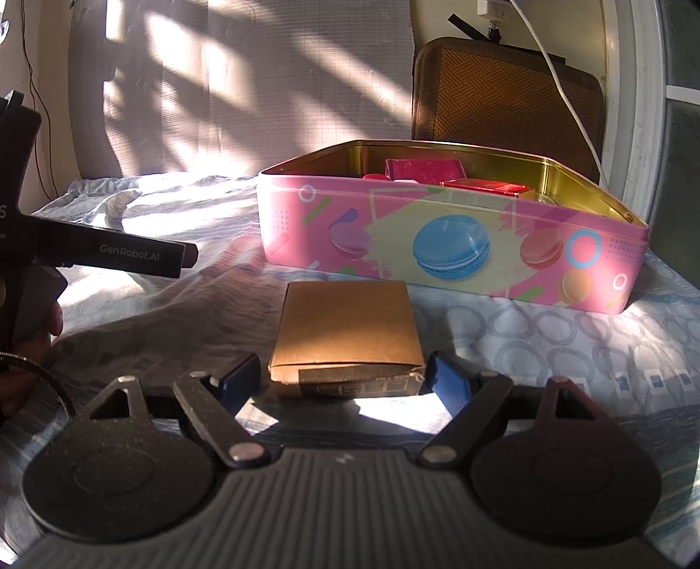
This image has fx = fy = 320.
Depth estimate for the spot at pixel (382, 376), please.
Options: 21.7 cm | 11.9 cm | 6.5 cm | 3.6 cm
11.9 cm
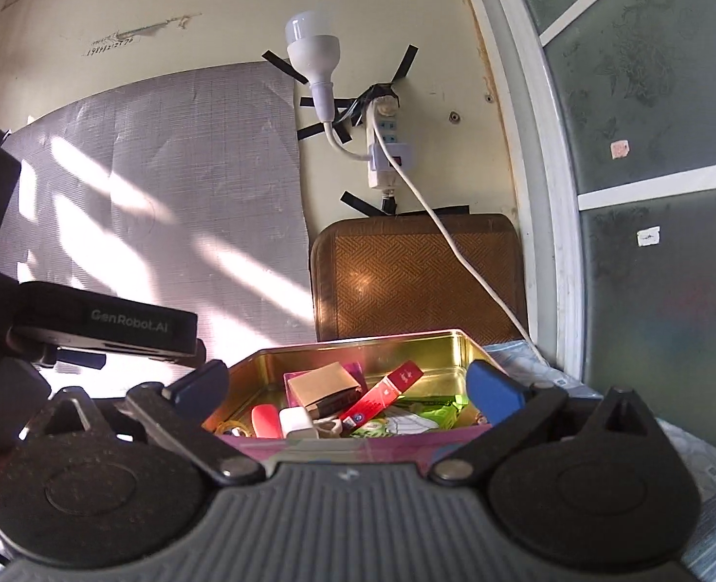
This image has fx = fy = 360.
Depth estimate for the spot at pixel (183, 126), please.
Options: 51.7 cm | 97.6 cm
51.7 cm
